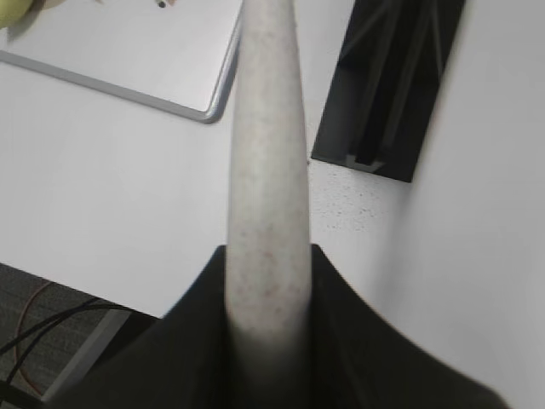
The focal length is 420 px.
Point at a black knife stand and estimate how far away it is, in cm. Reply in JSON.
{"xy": [387, 86], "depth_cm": 20.8}
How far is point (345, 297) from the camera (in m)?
0.088
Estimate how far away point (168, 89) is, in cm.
34.8
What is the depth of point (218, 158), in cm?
34.6
